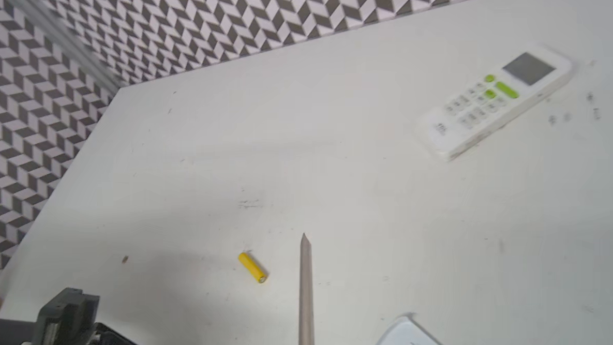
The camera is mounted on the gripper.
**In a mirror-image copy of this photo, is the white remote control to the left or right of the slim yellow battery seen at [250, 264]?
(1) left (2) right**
(1) left

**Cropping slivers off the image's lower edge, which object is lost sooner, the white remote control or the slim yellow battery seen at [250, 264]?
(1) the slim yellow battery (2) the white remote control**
(1) the slim yellow battery

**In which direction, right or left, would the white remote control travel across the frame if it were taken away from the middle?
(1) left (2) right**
(2) right

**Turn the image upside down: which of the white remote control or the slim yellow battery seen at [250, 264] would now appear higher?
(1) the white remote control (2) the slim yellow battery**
(2) the slim yellow battery

